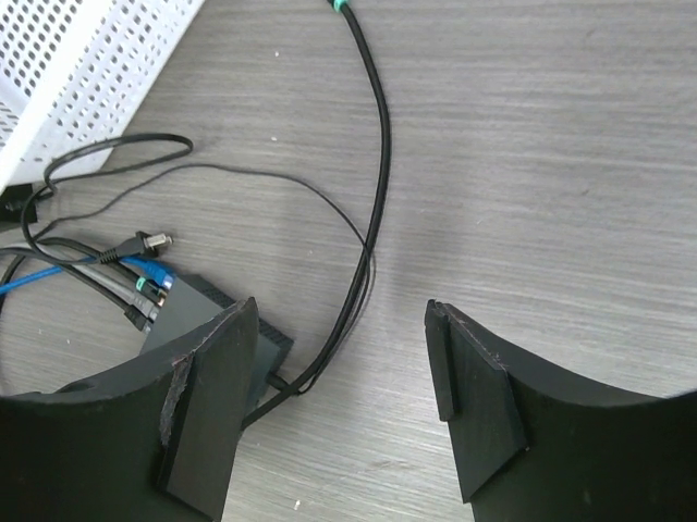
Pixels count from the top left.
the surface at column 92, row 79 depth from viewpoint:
28.2 cm
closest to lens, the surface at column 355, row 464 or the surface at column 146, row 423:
the surface at column 146, row 423
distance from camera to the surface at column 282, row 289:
32.4 cm
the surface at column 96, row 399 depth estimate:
5.9 cm
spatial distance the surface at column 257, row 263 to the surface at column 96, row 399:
27.3 cm
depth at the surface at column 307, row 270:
31.8 cm
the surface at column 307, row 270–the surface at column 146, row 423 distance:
24.7 cm
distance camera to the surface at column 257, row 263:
32.9 cm
